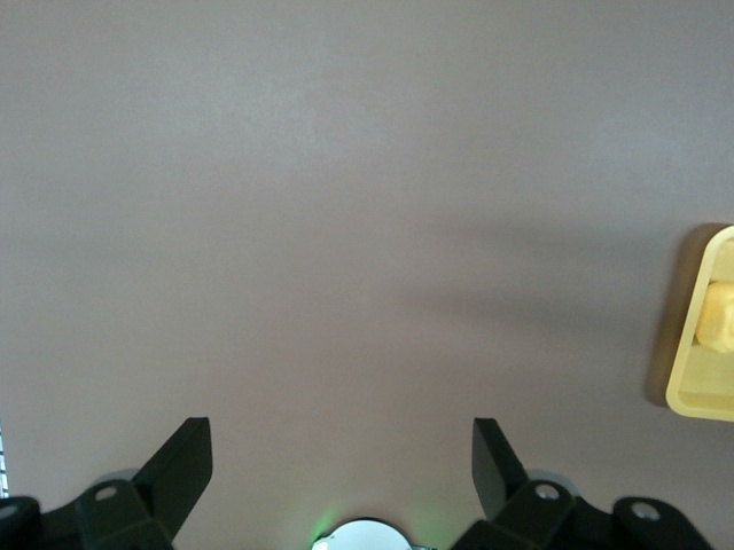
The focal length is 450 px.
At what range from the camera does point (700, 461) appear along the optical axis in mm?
639

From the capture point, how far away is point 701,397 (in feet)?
2.015

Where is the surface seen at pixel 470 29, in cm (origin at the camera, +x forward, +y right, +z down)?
(53.6, 12.2, -30.5)

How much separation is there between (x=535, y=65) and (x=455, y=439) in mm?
528

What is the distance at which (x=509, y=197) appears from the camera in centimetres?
57.9

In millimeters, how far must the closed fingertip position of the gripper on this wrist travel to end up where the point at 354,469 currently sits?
596

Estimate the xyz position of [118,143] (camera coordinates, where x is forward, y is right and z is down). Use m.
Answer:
(0.621, -0.355, -0.192)

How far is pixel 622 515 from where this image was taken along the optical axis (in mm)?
96

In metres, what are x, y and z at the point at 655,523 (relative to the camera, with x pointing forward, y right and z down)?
(0.092, 0.060, 0.051)

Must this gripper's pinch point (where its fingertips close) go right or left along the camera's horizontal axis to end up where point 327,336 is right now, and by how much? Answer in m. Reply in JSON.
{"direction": "left", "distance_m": 0.053}

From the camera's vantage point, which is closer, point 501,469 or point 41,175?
point 501,469

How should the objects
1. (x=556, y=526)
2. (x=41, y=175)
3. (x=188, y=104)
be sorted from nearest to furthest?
(x=556, y=526) → (x=188, y=104) → (x=41, y=175)

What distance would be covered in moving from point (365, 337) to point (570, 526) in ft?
1.829

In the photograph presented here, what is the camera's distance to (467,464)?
0.685 m

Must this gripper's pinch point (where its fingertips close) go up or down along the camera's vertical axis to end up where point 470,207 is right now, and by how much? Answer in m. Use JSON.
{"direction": "up", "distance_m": 0.158}

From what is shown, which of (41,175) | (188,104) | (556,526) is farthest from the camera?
(41,175)

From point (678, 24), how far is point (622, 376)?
1.461 feet

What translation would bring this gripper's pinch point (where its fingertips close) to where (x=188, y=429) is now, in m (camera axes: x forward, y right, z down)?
(-0.024, -0.047, -0.015)

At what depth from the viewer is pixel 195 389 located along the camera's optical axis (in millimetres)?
707

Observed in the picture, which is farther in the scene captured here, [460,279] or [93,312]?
[93,312]

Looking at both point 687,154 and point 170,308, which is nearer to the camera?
point 687,154

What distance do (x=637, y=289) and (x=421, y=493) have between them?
17.49 inches

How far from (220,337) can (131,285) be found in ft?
0.516

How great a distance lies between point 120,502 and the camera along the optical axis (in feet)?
0.333

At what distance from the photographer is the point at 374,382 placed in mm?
667

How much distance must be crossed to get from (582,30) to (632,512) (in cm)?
58.2

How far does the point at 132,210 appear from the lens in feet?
2.111
